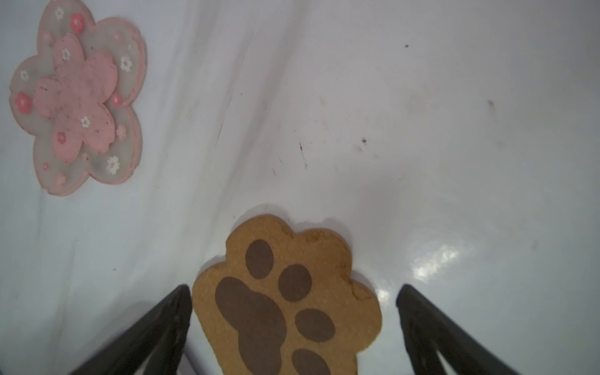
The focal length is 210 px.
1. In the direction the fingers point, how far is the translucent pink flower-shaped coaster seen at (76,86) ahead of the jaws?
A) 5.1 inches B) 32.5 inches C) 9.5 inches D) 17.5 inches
A) 5.1 inches
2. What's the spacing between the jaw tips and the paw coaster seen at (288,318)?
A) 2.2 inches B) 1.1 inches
A) 2.2 inches
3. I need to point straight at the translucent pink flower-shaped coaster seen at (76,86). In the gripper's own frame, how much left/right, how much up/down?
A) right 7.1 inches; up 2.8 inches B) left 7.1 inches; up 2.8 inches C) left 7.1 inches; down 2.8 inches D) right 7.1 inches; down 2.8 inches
B) left 7.1 inches; up 2.8 inches
